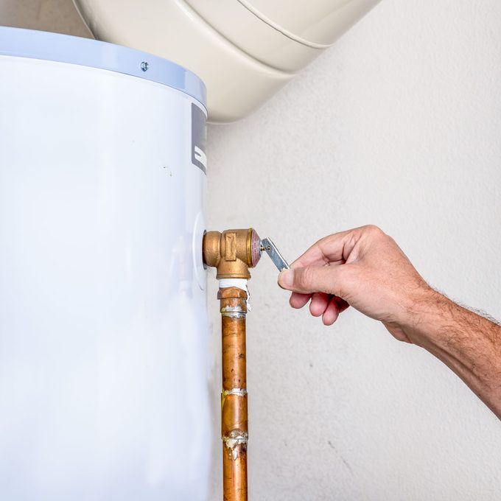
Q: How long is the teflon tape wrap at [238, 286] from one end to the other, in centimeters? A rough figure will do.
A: Roughly 4 cm.
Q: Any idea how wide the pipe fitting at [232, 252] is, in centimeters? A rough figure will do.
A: I'd put it at 5 cm.
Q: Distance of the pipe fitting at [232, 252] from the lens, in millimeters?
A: Depth: 1012 mm.
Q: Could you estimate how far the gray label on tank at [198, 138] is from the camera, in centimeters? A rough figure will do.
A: Looks like 102 cm.
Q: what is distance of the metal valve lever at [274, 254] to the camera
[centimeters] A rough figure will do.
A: Its depth is about 103 cm.
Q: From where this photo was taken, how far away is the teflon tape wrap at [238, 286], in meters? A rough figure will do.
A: That's 1.01 m.
